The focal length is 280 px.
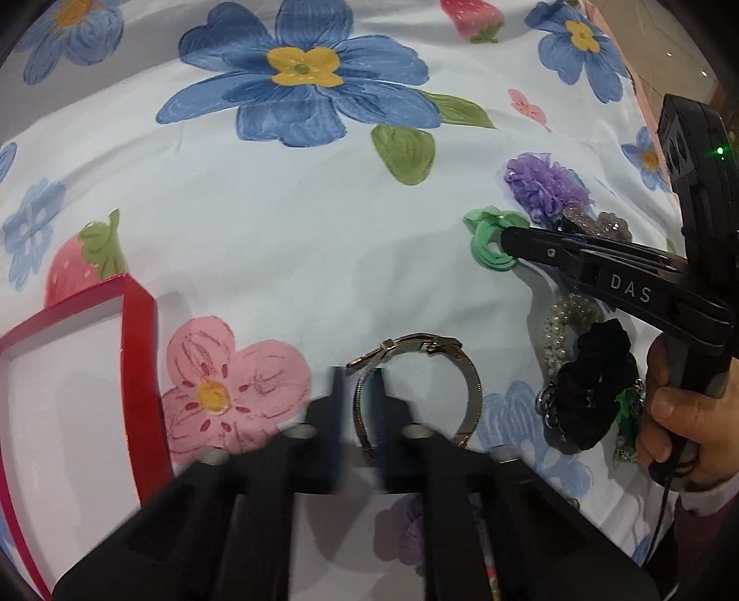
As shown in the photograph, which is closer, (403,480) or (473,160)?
(403,480)

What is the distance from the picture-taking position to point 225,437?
0.107 meters

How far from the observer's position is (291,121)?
0.592 feet

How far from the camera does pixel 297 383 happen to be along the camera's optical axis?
0.120 m

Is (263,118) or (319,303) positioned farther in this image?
(263,118)

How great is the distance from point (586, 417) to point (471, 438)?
0.071 m

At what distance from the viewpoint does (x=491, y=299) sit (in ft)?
0.484

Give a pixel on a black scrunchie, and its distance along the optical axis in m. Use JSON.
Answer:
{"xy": [591, 383], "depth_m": 0.112}

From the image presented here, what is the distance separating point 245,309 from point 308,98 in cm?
19.2

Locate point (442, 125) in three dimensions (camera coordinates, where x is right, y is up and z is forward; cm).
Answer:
(7.8, 16.1, 21.1)

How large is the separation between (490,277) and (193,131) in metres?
0.236

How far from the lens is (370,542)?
3.68 inches

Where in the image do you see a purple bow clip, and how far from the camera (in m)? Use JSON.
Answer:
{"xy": [411, 536], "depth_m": 0.095}

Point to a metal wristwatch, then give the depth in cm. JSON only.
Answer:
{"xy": [462, 370], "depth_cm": 13.0}

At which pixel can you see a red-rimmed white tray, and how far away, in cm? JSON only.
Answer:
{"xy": [139, 324], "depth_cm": 10.5}

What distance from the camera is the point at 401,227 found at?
0.156 metres

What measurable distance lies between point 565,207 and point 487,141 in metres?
0.099

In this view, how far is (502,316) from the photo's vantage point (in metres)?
0.144

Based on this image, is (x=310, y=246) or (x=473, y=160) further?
(x=473, y=160)

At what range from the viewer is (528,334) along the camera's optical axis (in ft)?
0.466

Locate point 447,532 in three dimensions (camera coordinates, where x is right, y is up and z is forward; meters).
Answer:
(0.018, -0.045, 0.041)
